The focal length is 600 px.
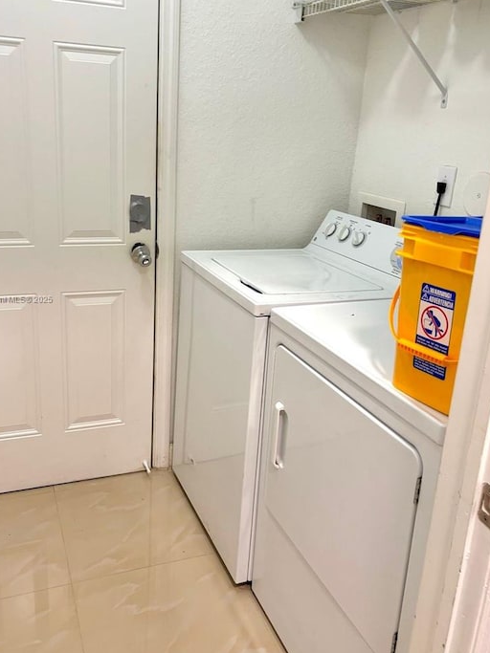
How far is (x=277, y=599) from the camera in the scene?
1.72 m

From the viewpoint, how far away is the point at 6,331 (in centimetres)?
208

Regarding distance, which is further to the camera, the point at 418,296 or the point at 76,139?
the point at 76,139

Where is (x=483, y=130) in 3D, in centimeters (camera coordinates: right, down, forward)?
(70, -58, 175)

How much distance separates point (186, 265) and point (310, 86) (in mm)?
829

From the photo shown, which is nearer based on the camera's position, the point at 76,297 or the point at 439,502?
the point at 439,502

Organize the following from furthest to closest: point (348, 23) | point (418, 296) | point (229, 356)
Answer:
point (348, 23) > point (229, 356) > point (418, 296)

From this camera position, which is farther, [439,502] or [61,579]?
[61,579]

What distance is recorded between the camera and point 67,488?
2324 millimetres

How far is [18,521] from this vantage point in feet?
6.97

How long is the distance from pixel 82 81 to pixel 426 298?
144 centimetres

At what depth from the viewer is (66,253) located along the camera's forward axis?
6.83ft

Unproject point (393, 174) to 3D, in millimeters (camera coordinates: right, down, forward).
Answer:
(541, -554, 2164)

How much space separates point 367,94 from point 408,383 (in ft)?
5.04

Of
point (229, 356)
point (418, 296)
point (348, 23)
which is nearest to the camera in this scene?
point (418, 296)

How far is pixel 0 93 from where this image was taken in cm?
185

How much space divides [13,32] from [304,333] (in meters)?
1.32

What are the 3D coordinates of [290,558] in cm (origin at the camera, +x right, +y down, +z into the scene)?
(12, 62, 162)

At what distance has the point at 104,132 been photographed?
2000 mm

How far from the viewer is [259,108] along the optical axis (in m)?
2.19

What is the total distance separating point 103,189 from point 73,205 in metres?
0.12

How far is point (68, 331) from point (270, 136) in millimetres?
1045

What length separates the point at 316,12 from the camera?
80.5 inches
